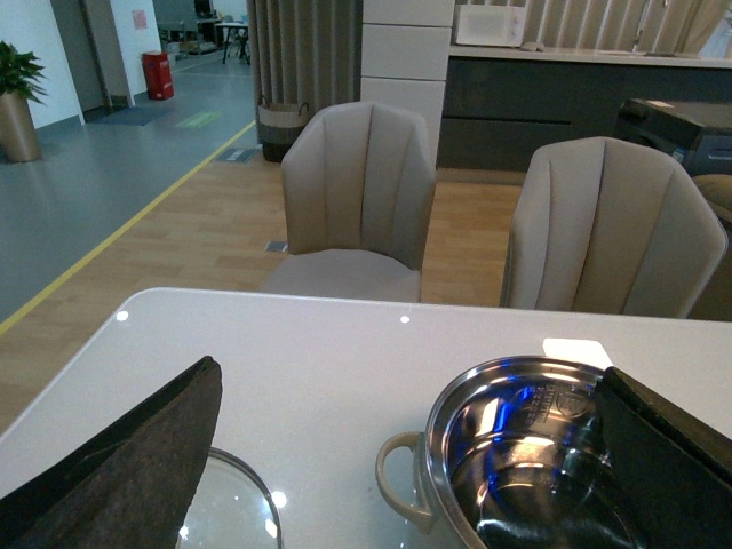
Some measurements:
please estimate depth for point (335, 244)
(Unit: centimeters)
I'd say 156.6 cm.

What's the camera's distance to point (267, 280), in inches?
Its depth is about 54.3 in.

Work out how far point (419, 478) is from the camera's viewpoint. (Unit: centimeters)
Close to 34.0 cm.

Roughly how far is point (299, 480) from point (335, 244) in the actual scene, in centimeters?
About 114.2 cm apart.

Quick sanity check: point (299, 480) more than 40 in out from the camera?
No.

